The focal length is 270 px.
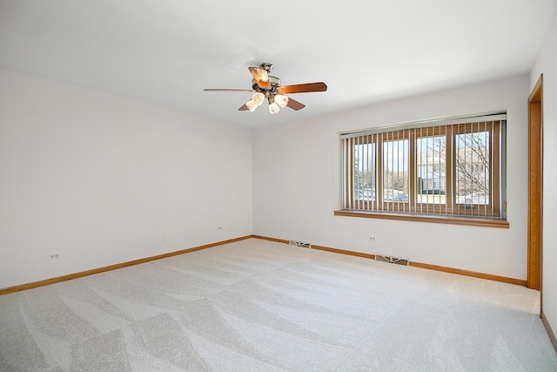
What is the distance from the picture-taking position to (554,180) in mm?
2109

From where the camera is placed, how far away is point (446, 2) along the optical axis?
6.53 feet

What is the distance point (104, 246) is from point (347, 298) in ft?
11.3

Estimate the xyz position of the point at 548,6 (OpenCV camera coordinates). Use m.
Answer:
(2.00, -1.33, 2.02)

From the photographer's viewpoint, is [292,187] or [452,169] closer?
[452,169]

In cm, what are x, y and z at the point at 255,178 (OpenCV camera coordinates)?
(-53, -18, 625)

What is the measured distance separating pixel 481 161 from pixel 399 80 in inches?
62.7

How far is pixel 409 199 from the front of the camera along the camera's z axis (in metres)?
4.35

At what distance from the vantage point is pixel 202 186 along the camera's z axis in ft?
17.3

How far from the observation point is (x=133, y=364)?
1.90 m

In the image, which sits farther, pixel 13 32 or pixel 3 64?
pixel 3 64

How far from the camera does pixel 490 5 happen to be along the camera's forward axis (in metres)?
2.02

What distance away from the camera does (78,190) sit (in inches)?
145

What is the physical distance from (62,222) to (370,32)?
4217 mm

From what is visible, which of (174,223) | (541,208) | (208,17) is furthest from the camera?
(174,223)

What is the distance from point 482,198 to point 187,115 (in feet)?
15.9

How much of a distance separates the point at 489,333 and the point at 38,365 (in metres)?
3.44

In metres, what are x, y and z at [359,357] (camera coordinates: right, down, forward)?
(0.58, 1.24, 1.97)

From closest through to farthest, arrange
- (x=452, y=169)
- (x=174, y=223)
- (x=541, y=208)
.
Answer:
(x=541, y=208) → (x=452, y=169) → (x=174, y=223)

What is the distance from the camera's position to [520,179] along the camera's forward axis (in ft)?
10.8

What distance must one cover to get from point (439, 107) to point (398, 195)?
1.44 m

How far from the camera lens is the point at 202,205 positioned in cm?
528
